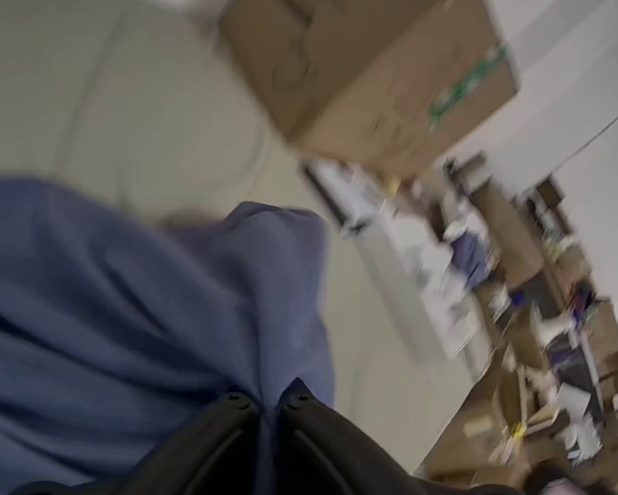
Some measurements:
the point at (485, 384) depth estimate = 40.1 in
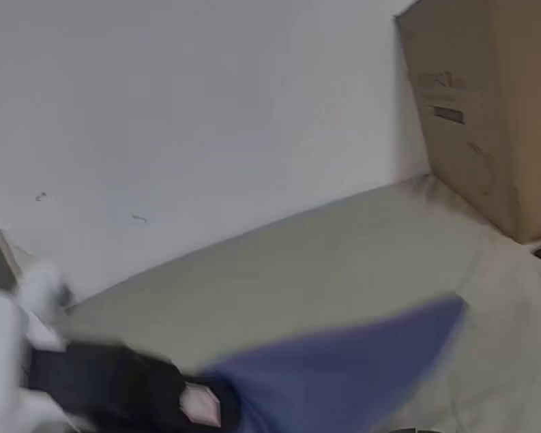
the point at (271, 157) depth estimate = 45.7 in
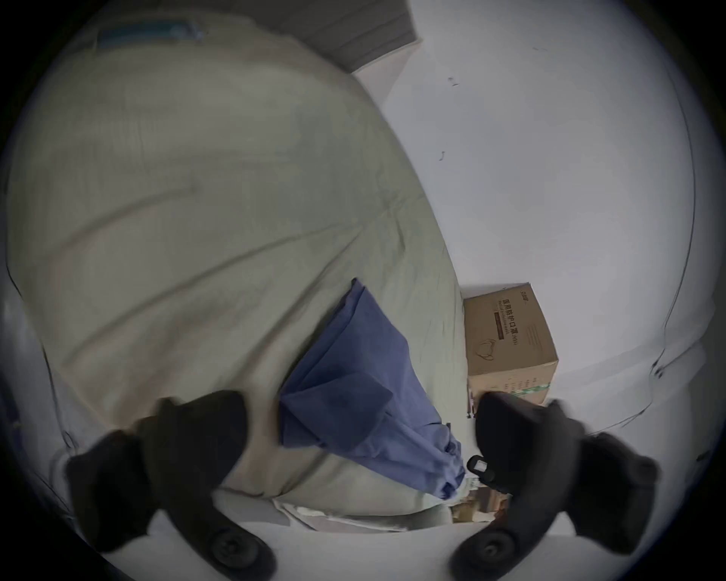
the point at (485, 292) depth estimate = 51.0 in
